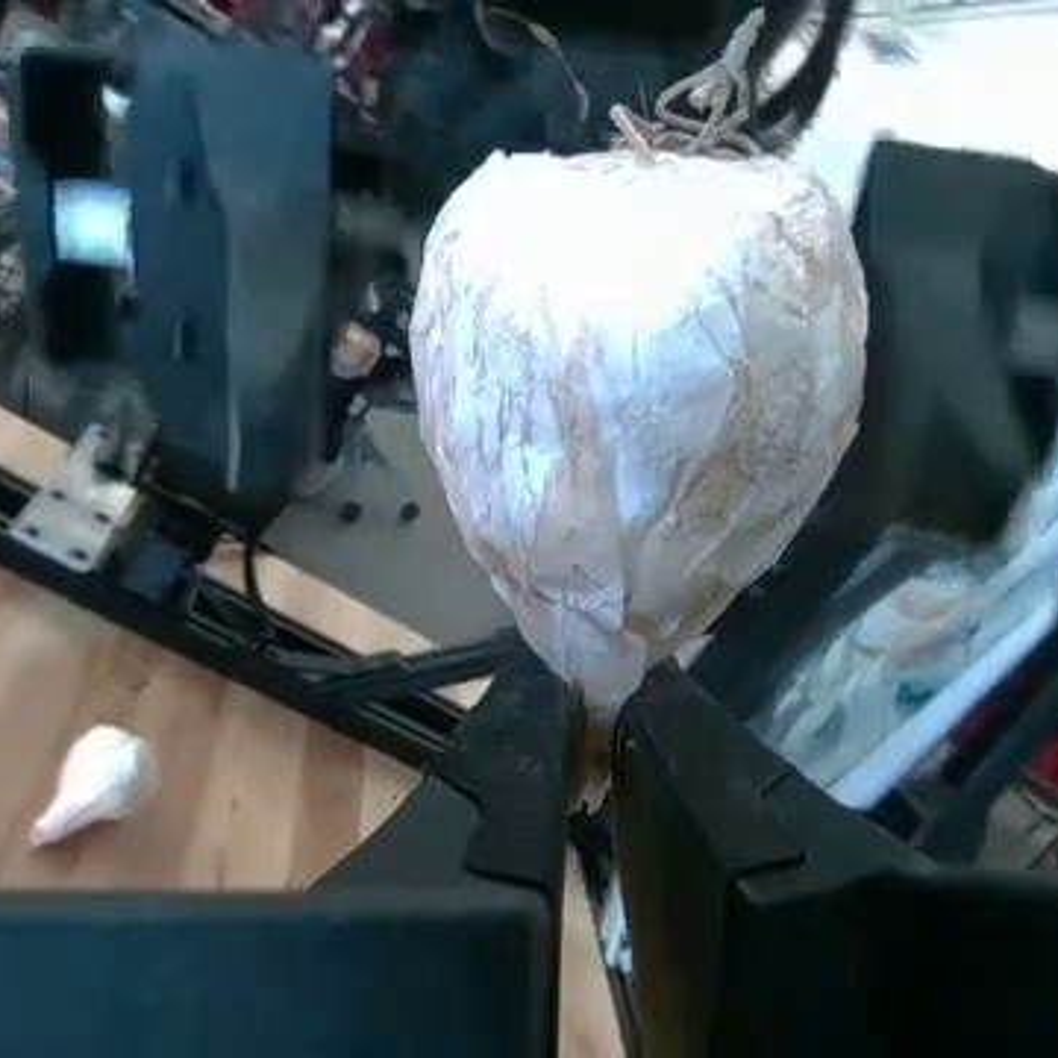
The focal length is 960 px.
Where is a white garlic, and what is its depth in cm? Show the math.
Location: (110, 768)
Edges: (73, 744), (100, 821)
Size in pixels = sqrt((100 - 73)^2 + (821 - 744)^2) = 82 px
Actual size: about 3.9 cm
Depth = focal length * actual size / size in pixels = 960 * 3.9 / 82 = 45.7 cm
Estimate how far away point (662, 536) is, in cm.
8.7
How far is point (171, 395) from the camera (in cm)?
15.7
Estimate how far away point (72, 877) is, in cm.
42.6
